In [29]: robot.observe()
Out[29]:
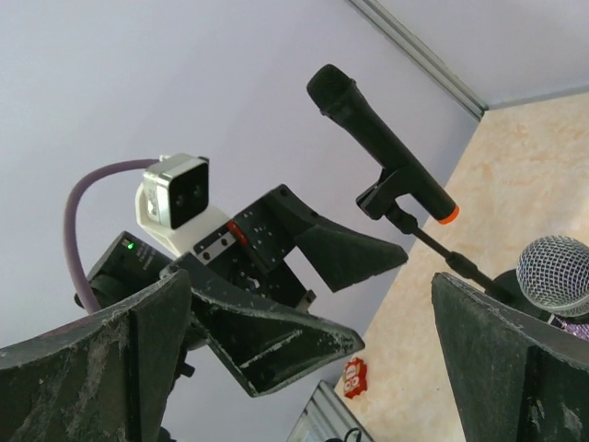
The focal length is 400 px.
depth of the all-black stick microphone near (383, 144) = 444 mm
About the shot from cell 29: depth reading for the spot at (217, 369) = 810 mm
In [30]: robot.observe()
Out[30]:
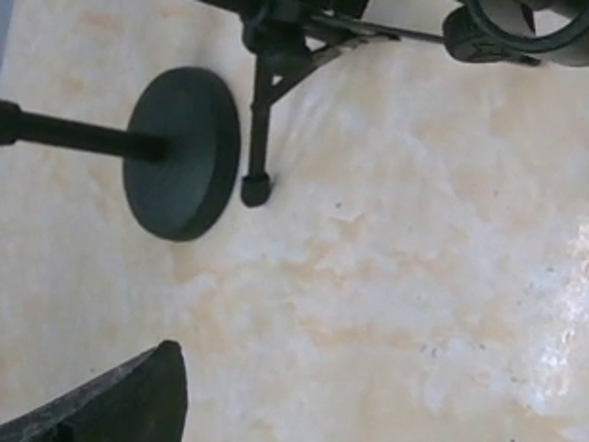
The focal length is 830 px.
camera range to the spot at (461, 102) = 384 mm
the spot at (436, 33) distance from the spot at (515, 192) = 94 mm
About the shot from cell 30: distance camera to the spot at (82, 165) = 655 mm
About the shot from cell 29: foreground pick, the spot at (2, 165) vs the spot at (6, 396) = The spot at (6, 396)
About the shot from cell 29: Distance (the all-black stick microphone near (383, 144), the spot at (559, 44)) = 455 mm
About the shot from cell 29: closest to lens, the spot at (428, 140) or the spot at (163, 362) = The spot at (163, 362)
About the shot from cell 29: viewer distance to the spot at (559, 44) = 640 mm
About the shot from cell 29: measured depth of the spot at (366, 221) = 871 mm
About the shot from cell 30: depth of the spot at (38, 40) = 728 mm
